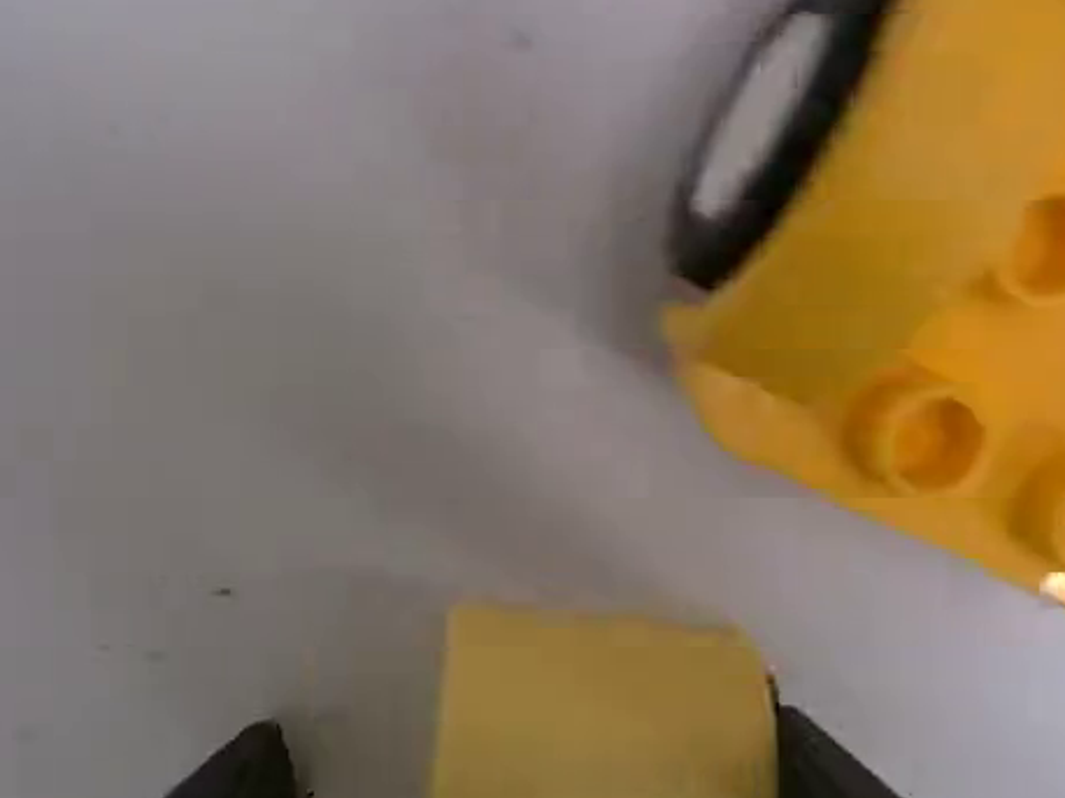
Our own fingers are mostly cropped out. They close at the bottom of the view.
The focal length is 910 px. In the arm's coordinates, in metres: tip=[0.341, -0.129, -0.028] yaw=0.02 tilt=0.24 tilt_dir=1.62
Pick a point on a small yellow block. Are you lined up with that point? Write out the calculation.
Small yellow block: pixel (598, 775)
Spot straight below the gripper: (524, 761)
Offset right in the picture ~ 0.006 m
Offset up in the picture ~ 0.009 m
Picture right, in the arm's axes = (cos(yaw), sin(yaw)) = (cos(0.02), sin(0.02)) = (1.000, 0.020)
Picture up, in the arm's axes = (-sin(yaw), cos(yaw)) = (-0.020, 1.000)
Move = offset right * picture right + offset up * picture up = 0.006 * (1.000, 0.020) + 0.009 * (-0.020, 1.000) = (0.006, 0.009) m
Goal = tip + move = (0.341, -0.129) + (0.006, 0.009) = (0.347, -0.120) m
Distance to move = sqrt(0.006**2 + 0.009**2) = 0.011 m
Lined up (within 0.02 m)? 0.011 < 0.02, so yes
